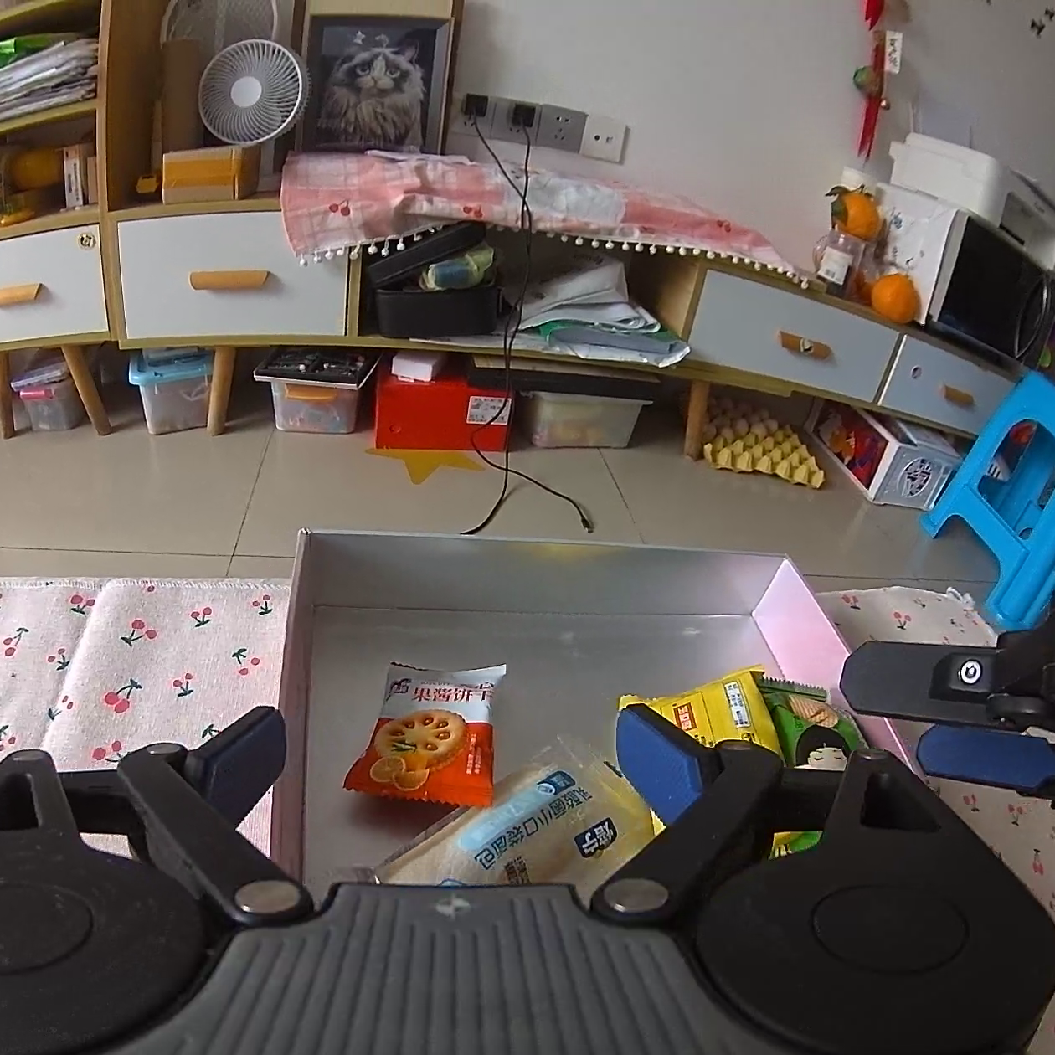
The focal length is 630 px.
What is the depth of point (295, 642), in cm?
22.6
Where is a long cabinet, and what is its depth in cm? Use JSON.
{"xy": [239, 277], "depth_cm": 81.5}
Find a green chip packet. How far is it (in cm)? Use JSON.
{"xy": [816, 729], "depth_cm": 21.6}
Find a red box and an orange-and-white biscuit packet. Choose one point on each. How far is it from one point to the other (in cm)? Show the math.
Red box: pixel (444, 411), depth ≈ 100.4 cm
Orange-and-white biscuit packet: pixel (427, 738), depth ≈ 22.1 cm
Gap across the image ≈ 32.0 cm
Depth gap = 100.4 - 22.1 = 78.3 cm
Straight-line distance = √(gap across the image² + depth gap²) = √(32.0² + 78.3²) = 84.6 cm
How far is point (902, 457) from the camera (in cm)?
107.5
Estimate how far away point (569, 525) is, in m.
0.940
